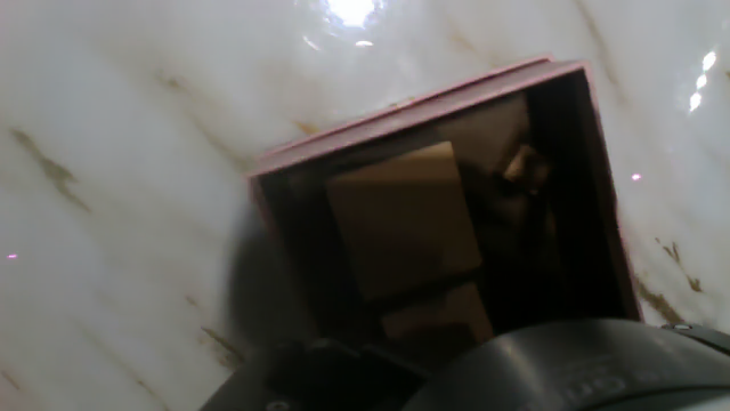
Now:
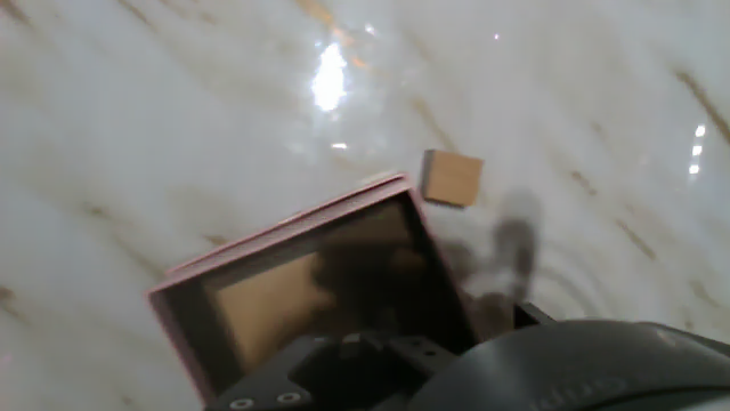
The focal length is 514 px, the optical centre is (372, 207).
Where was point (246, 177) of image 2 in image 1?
[347, 54]
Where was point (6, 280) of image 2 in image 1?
[63, 157]
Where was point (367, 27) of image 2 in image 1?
out of view
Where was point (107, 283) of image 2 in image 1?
[181, 169]
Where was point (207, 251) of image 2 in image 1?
[295, 141]
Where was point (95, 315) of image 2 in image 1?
[165, 205]
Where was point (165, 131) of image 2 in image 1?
out of view
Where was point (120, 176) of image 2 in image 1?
[199, 41]
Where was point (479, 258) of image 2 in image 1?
hidden
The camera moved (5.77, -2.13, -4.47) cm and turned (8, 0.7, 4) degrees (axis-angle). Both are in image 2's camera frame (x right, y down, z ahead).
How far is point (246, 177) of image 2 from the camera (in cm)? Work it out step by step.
In image 1: (347, 54)
Lens distortion: small
Without the rotation = (347, 54) rotated by (-8, -0.7, -4) degrees = (334, 132)
Disparity in x = 334 - 246 = 88 px
Pixels from centre = 334 - 372 = -38 px
Depth = (focal length · move right - pixels from centre · move ahead) / disparity = (514 · 5.77 - (-38) · (-4.47)) / 88 = (2965.78 - 169.86) / 88 = 2795.92 / 88 = 31.8 cm
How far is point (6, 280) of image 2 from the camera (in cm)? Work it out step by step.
In image 1: (63, 157)
Lens distortion: small
Without the rotation = (63, 157) rotated by (-8, -0.7, -4) degrees = (54, 251)
Disparity in x = 54 - 6 = 48 px
Pixels from centre = 54 - 372 = -318 px
Depth = (focal length · move right - pixels from centre · move ahead) / disparity = (514 · 5.77 - (-318) · (-4.47)) / 48 = (2965.78 - 1421.46) / 48 = 1544.32 / 48 = 32.2 cm
